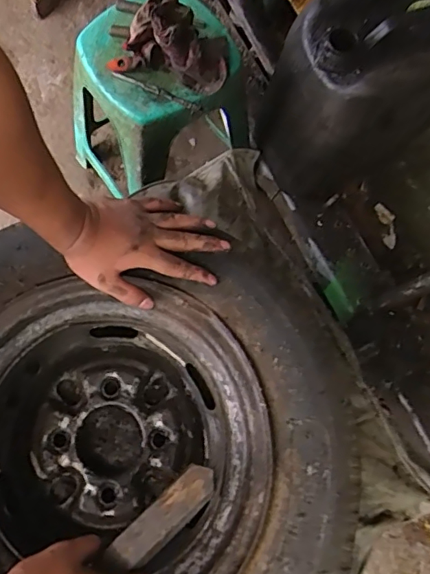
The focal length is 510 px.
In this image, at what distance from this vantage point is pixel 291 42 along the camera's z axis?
0.829 meters

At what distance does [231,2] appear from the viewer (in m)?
1.108

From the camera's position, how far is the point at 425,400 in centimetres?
106.4

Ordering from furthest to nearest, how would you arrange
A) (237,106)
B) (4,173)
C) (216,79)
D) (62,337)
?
(237,106) → (216,79) → (62,337) → (4,173)

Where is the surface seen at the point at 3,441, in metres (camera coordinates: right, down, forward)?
(-0.240, 0.174, 0.572)

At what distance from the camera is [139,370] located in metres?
0.610

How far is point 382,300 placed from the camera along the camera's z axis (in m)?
1.057

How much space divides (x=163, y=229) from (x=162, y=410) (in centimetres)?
21.9

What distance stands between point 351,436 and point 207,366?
0.509 ft

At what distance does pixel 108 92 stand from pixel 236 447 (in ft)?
1.924

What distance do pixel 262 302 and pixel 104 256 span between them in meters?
0.166

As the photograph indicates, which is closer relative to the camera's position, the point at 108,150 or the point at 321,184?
the point at 321,184

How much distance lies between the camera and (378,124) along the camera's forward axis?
790 millimetres

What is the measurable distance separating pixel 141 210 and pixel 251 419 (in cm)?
23.6

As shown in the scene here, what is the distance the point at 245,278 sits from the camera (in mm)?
530

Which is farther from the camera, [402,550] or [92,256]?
[402,550]

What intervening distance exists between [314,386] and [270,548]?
0.481ft

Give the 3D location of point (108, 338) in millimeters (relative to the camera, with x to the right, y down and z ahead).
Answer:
(-130, 62, 618)

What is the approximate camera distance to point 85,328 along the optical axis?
59.0 centimetres

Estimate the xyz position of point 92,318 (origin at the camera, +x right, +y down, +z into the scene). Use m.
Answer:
(-0.138, 0.035, 0.565)

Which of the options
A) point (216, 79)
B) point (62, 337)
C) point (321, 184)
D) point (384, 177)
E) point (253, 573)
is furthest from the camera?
point (384, 177)

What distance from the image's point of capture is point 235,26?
1.147m

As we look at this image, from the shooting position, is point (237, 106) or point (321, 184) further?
point (321, 184)
